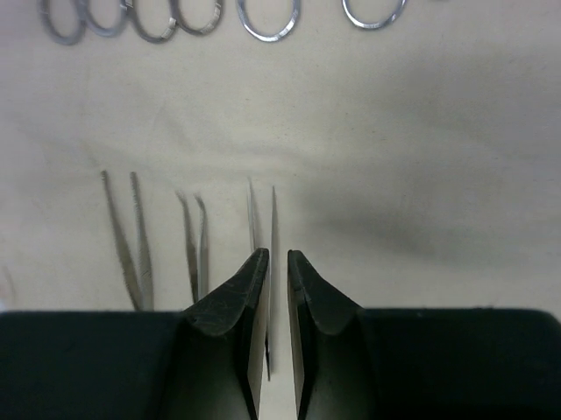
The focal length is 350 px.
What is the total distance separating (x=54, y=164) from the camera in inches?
8.24

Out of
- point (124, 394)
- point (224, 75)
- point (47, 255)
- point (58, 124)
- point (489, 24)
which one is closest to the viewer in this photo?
point (124, 394)

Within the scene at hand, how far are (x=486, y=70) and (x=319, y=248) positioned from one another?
0.110 meters

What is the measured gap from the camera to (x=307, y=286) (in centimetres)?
9.9

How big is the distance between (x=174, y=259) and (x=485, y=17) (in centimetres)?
19.6

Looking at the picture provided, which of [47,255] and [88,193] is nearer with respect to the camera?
[88,193]

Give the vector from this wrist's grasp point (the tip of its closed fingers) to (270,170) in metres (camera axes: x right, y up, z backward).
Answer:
(-0.001, 0.039, -0.028)

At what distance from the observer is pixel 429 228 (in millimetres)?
167

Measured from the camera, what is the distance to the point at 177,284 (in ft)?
0.715

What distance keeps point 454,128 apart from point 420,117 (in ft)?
0.050

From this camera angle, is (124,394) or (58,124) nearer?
(124,394)

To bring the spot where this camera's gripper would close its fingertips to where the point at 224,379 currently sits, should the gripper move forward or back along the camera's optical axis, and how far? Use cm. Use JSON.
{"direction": "back", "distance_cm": 9.6}

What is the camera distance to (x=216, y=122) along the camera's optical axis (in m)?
0.176

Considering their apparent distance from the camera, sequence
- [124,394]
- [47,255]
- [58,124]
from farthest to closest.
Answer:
[47,255], [58,124], [124,394]

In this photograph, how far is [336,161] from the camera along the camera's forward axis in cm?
16.8

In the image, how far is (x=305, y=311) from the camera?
82mm

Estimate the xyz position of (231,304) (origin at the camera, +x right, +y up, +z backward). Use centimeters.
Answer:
(-1.2, -2.4, -8.5)

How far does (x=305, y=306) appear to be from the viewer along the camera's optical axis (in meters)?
0.084

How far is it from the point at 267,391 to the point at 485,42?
0.231 meters

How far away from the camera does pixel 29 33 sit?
18.4 centimetres

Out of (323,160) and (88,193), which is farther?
(88,193)

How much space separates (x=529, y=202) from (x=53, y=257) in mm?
283

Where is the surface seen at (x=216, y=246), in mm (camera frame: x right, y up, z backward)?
(-36, -22, -201)

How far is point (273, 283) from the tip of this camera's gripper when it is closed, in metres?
0.056

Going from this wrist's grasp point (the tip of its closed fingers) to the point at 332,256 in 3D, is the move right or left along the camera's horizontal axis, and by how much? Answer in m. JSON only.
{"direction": "right", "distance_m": 0.032}

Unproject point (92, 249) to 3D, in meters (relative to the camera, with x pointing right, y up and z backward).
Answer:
(-0.123, -0.027, -0.226)

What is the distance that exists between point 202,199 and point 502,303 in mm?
165
